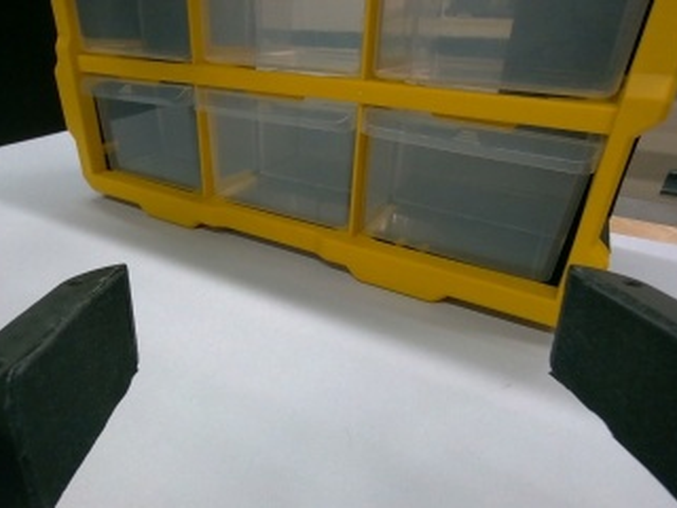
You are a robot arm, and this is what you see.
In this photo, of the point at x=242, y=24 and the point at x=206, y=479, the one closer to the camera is the point at x=206, y=479.
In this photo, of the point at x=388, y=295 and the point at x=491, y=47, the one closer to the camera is the point at x=491, y=47.
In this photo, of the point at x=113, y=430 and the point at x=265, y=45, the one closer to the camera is the point at x=113, y=430.
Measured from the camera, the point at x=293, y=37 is twenty-seven centimetres away.
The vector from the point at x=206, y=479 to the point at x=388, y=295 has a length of fifteen centimetres.
